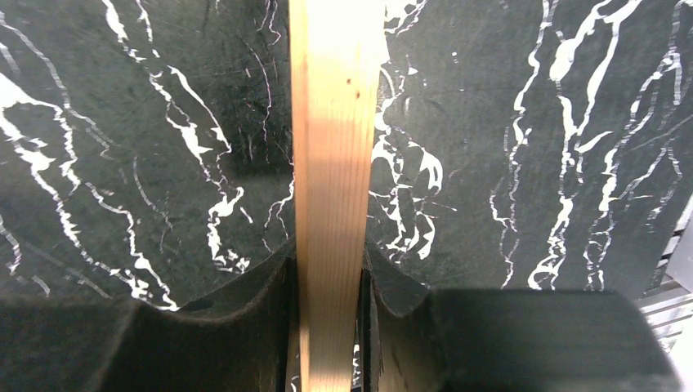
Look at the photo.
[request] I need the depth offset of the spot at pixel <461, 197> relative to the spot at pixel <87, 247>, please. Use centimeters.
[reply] Roughly 4.0 cm
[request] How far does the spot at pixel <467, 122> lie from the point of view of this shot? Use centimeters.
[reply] Roughly 19.3 cm
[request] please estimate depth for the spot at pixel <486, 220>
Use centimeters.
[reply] Roughly 23.5 cm
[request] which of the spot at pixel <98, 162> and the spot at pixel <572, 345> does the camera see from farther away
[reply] The spot at pixel <98, 162>
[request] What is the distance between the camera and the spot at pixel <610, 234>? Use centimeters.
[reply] Roughly 27.5 cm
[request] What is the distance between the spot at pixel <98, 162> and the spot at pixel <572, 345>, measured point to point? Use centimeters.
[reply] Roughly 18.7 cm
